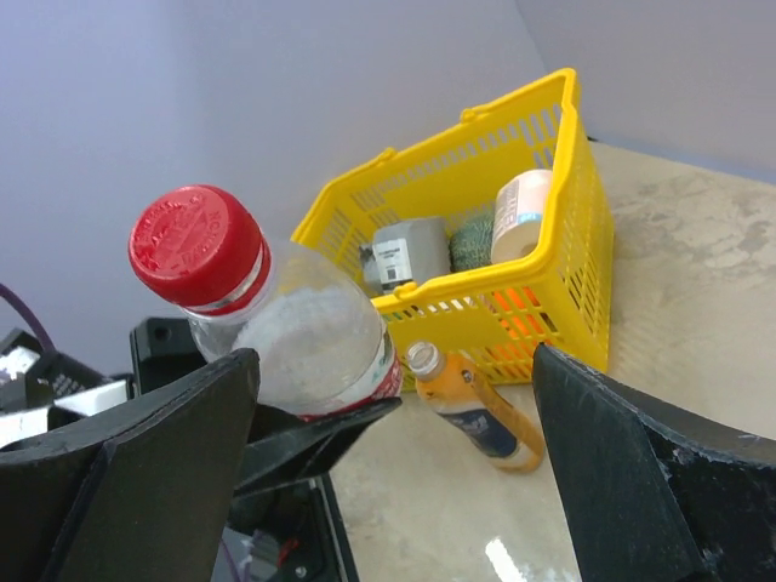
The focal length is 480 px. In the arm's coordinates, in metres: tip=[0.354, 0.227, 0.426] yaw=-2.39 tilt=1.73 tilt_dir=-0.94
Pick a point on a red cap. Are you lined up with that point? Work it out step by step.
Red cap: at (195, 241)
Where the gripper would land if lowered straight down: (393, 355)
Offset right in the image ≈ -0.012 m
Offset up in the image ≈ -0.007 m, ignoring height (the point only appears above the landing spot because of the viewpoint)
Image right, in the arm's axes = (cos(yaw), sin(yaw)) = (cos(-2.39), sin(-2.39)) = (-0.731, -0.683)
Image up, in the arm's axes = (-sin(yaw), cos(yaw)) = (0.683, -0.731)
Move = offset right × image right + offset up × image up = -0.012 × (-0.731, -0.683) + (-0.007) × (0.683, -0.731) = (0.004, 0.013) m
Target = tip + move = (0.354, 0.227) + (0.004, 0.013) = (0.358, 0.240) m
Length of the move = √(0.004² + 0.013²) = 0.014 m
Lined up (within 0.02 m)? 0.014 < 0.02, so yes
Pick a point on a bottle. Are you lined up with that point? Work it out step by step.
Bottle: at (451, 384)
Where the gripper would land if lowered straight down: (393, 355)
Offset right in the image ≈ -0.095 m, ignoring height (the point only appears right of the landing spot because of the viewpoint)
Offset up in the image ≈ 0.193 m, ignoring height (the point only appears below the landing spot because of the viewpoint)
Image right, in the arm's axes = (cos(yaw), sin(yaw)) = (cos(-2.39), sin(-2.39)) = (-0.731, -0.683)
Image up, in the arm's axes = (-sin(yaw), cos(yaw)) = (0.683, -0.731)
Move = offset right × image right + offset up × image up = -0.095 × (-0.731, -0.683) + 0.193 × (0.683, -0.731) = (0.201, -0.076) m
Target = tip + move = (0.354, 0.227) + (0.201, -0.076) = (0.555, 0.151) m
Length of the move = √(0.201² + (-0.076)²) = 0.215 m
Lined up (within 0.02 m)? 0.215 ≥ 0.02, so no
